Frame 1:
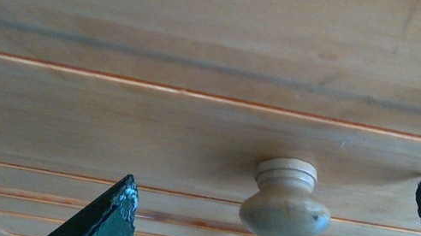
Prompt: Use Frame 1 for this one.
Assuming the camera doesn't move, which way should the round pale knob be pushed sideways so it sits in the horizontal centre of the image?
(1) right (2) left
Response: 2

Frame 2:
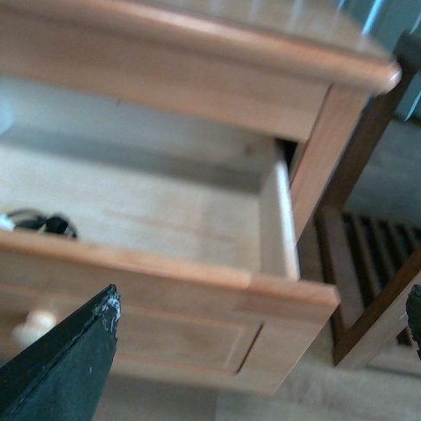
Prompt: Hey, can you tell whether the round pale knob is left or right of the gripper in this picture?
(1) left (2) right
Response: 1

